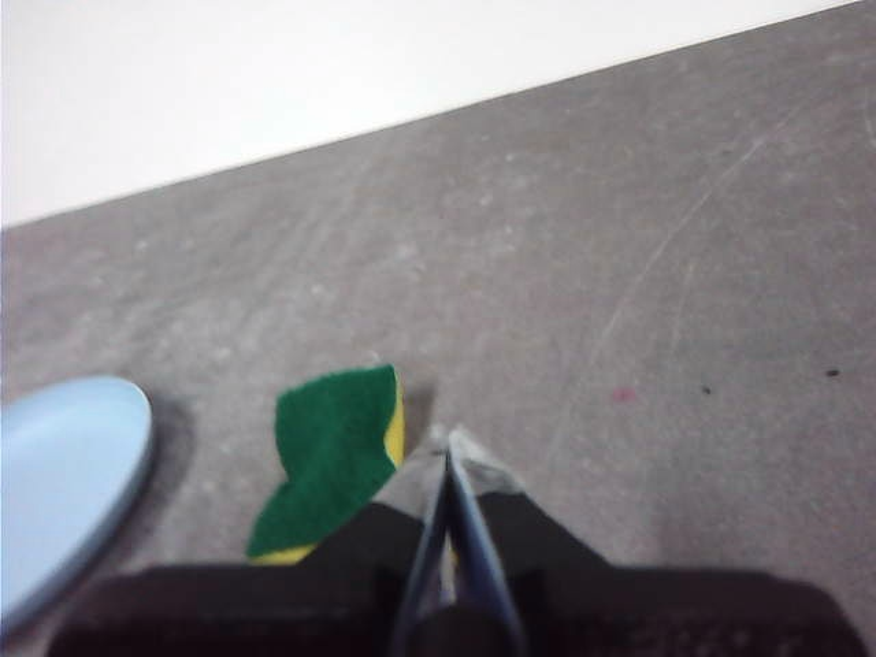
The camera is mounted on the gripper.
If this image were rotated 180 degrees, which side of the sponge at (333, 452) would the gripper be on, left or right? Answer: left
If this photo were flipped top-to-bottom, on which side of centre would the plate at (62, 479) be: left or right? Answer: left
